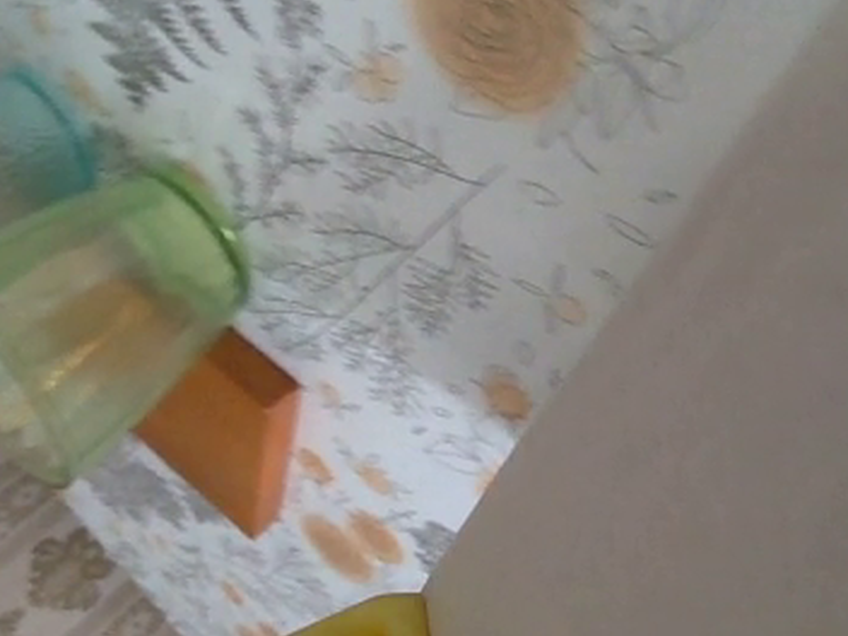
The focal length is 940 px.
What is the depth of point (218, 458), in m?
0.41
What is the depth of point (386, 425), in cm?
33.6
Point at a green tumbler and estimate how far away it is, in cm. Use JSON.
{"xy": [71, 316], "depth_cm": 28.0}
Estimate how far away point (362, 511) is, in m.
0.39
